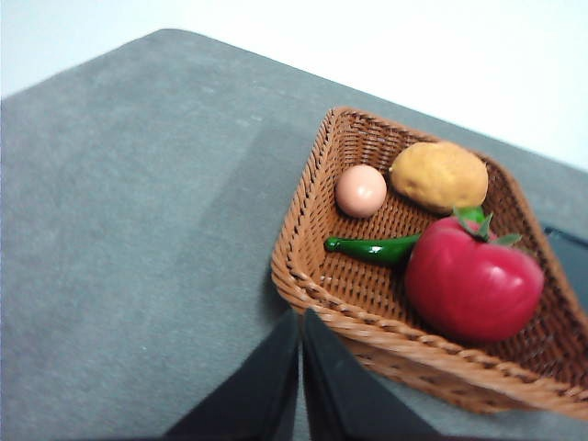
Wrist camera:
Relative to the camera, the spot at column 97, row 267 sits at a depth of 0.254m.
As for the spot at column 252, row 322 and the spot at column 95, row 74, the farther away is the spot at column 95, row 74.
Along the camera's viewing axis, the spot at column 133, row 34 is 0.681m out.
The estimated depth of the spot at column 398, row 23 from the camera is 0.630m.
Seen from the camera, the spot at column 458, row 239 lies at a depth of 0.257m.
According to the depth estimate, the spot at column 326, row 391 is 0.081m from the camera.
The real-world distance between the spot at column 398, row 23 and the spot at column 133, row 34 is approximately 0.421m.
